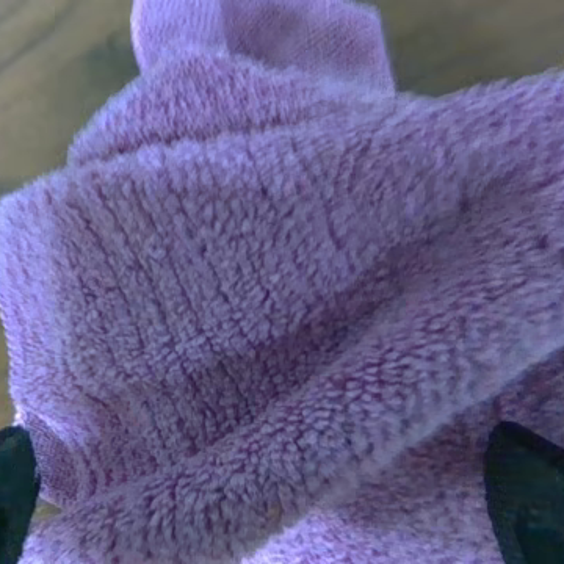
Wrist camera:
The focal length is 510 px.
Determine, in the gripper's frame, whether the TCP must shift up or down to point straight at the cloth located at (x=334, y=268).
up
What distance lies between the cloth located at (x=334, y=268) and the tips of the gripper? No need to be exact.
4cm
